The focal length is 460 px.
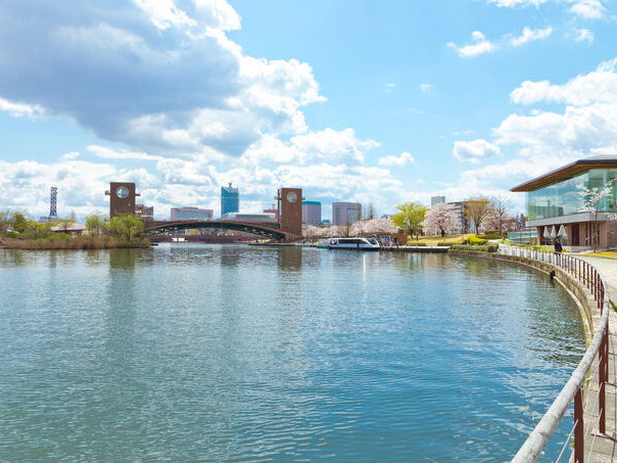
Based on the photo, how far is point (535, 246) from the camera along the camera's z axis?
6754 cm

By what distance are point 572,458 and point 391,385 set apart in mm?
6022

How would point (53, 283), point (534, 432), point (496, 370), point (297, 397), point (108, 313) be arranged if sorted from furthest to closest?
point (53, 283) → point (108, 313) → point (496, 370) → point (297, 397) → point (534, 432)

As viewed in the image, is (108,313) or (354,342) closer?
(354,342)

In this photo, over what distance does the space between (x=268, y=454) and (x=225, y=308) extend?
580 inches

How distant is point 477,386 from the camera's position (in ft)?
37.0

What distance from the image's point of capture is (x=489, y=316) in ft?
67.3

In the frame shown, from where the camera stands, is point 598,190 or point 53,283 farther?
point 598,190

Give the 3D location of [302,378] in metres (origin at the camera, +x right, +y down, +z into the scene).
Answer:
(-0.15, 3.79, 11.76)

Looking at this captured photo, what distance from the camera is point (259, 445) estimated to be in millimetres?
8325

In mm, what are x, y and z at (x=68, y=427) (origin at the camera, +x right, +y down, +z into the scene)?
(-4763, 3902, 8912)

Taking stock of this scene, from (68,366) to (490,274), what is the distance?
1423 inches

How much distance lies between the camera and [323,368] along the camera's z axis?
499 inches

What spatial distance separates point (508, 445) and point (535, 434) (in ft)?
20.3

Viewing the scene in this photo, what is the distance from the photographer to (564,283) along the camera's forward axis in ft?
99.2

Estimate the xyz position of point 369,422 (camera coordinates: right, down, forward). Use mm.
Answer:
(1227, 3876, 9296)

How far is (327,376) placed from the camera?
12.0 meters

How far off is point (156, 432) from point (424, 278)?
31.2m

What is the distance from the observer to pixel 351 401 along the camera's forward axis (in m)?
10.4

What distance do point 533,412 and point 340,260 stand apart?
58695 millimetres

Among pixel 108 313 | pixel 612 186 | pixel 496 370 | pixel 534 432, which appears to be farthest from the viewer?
pixel 612 186

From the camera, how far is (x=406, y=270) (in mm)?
46548

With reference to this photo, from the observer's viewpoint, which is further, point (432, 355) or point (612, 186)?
point (612, 186)
